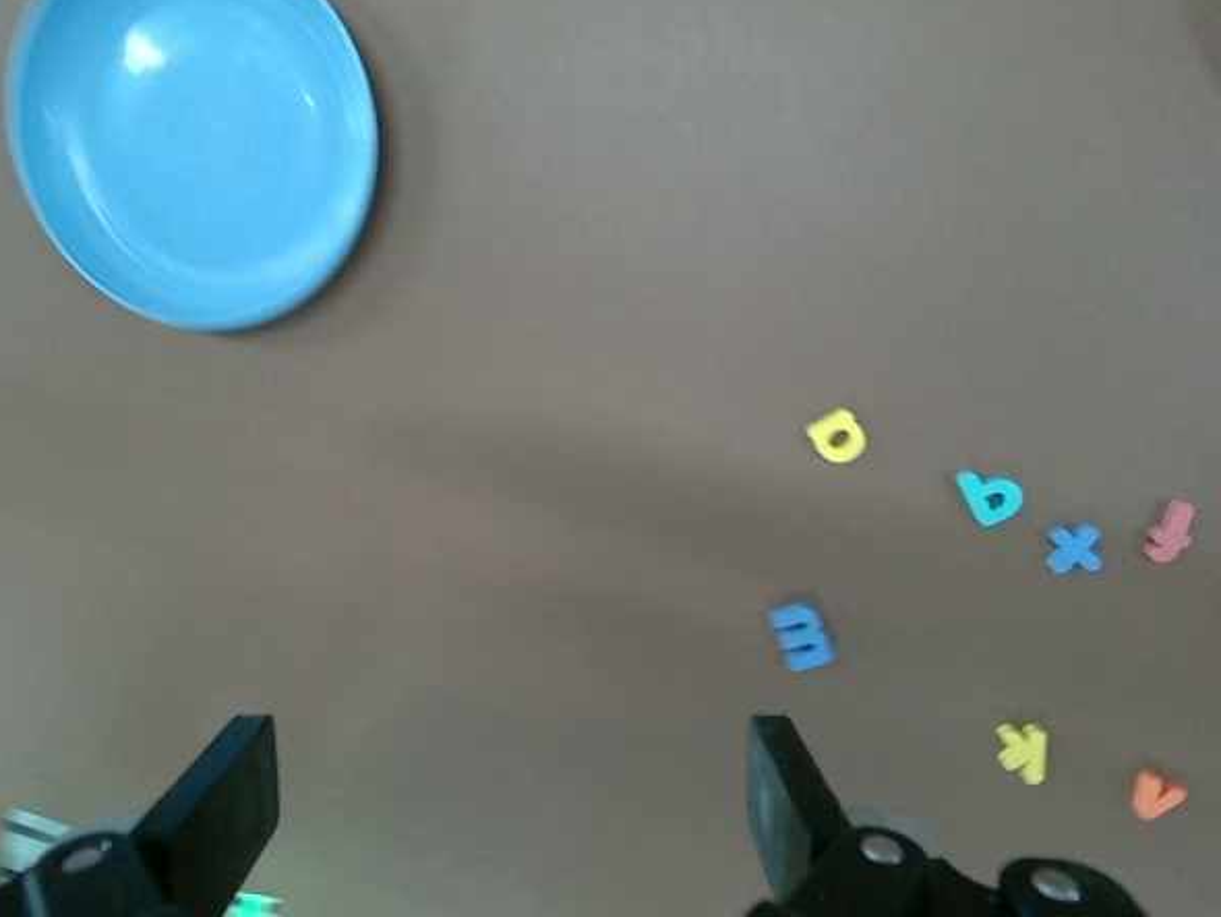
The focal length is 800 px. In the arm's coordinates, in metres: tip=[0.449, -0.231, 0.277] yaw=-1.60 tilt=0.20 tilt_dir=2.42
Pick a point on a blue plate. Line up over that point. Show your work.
Blue plate: at (193, 129)
Going straight down, the gripper lands at: (611, 418)
Offset right in the image ≈ -0.221 m
Offset up in the image ≈ 0.159 m
Image right, in the arm's axes = (cos(yaw), sin(yaw)) = (cos(-1.60), sin(-1.60)) = (-0.029, -1.000)
Image up, in the arm's axes = (-sin(yaw), cos(yaw)) = (1.000, -0.029)
Move = offset right * image right + offset up * image up = -0.221 * (-0.029, -1.000) + 0.159 * (1.000, -0.029) = (0.165, 0.216) m
Goal = tip + move = (0.449, -0.231) + (0.165, 0.216) = (0.614, -0.015) m
Distance to move = sqrt(0.165^2 + 0.216^2) = 0.272 m
Lined up to begin with (within 0.02 m)? 0.272 >= 0.02, so no
